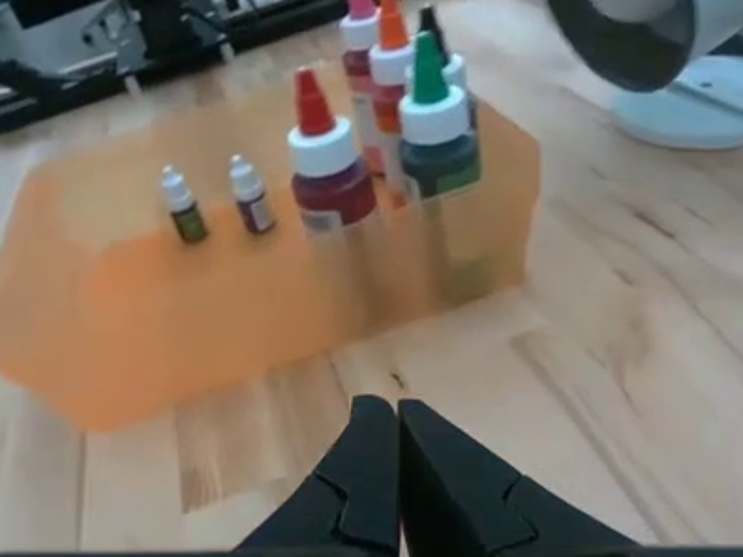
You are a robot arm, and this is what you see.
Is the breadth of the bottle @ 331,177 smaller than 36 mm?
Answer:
Yes
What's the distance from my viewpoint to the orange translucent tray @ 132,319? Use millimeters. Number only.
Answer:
246
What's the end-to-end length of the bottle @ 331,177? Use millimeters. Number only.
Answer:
63
